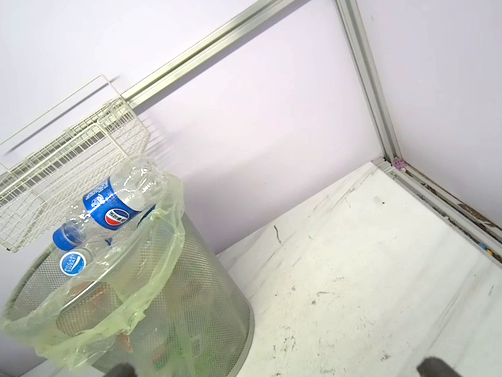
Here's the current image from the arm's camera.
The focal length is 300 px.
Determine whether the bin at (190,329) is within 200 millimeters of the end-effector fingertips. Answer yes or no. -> No.
